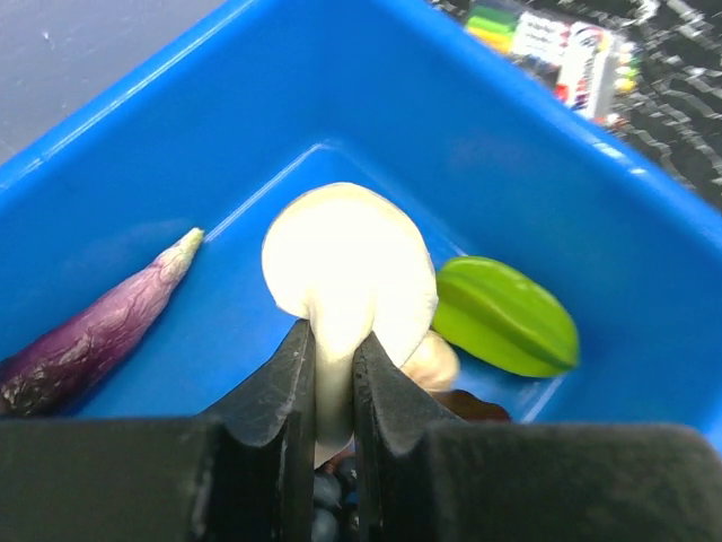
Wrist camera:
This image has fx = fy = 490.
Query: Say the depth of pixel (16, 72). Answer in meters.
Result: 0.277 m
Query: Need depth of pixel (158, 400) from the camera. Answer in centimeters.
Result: 29.6 cm
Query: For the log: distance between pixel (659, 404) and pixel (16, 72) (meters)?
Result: 0.386 m
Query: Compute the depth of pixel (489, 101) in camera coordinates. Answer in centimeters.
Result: 25.1 cm
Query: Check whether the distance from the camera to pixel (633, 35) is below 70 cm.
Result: yes
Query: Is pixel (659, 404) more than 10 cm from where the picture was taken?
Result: yes
